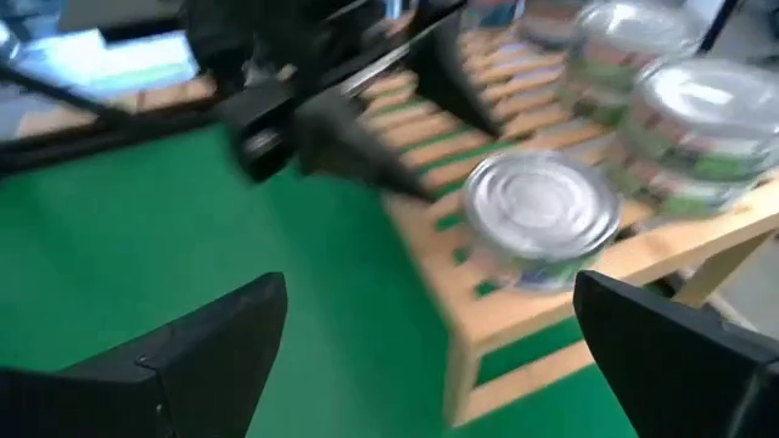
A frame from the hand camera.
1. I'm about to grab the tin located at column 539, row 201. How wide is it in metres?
About 0.081 m.
